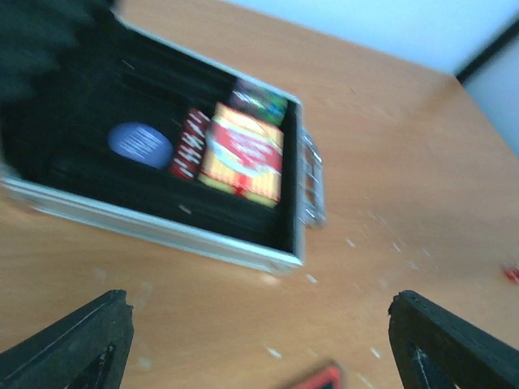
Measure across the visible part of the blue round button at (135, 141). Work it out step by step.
Real span ≈ 5.3 cm
Endpoints: (110, 132), (171, 154)
Span in pixels = √((171 − 110)² + (154 − 132)²) = 65 px
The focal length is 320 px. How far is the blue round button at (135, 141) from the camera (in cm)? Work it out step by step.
Depth = focal length × real span ÷ span in pixels = 320 × 5.3 ÷ 65 = 26.1 cm
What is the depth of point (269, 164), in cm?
29.0
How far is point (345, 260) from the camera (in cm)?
30.9
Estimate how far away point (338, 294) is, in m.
0.283
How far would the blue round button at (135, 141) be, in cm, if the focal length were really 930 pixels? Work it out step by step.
Depth = focal length × real span ÷ span in pixels = 930 × 5.3 ÷ 65 = 75.8 cm
